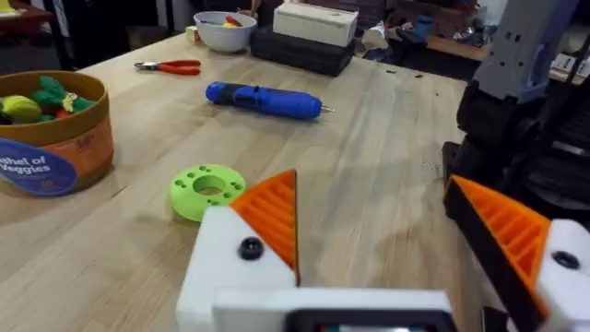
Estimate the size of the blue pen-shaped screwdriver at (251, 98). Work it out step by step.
Physical size ≈ 23.7 cm
Endpoints: (205, 92), (333, 110)
Size in pixels = √((333 − 205)² + (110 − 92)²) = 129 px
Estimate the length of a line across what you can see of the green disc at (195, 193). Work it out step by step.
Physical size ≈ 8.8 cm
Endpoints: (172, 207), (235, 170)
Size in pixels = √((235 − 172)² + (207 − 170)²) = 73 px
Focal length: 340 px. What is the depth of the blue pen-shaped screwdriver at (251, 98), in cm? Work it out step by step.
Depth = focal length × physical size / size in pixels = 340 × 23.7 / 129 = 62.5 cm
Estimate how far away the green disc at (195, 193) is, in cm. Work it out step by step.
Depth = focal length × physical size / size in pixels = 340 × 8.8 / 73 = 41.0 cm
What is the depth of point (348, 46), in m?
0.817
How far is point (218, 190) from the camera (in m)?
0.416
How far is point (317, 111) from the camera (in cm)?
57.8
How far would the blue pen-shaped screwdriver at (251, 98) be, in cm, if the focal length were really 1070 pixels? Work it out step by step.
Depth = focal length × physical size / size in pixels = 1070 × 23.7 / 129 = 196.6 cm
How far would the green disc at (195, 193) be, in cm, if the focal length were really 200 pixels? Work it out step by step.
Depth = focal length × physical size / size in pixels = 200 × 8.8 / 73 = 24.1 cm
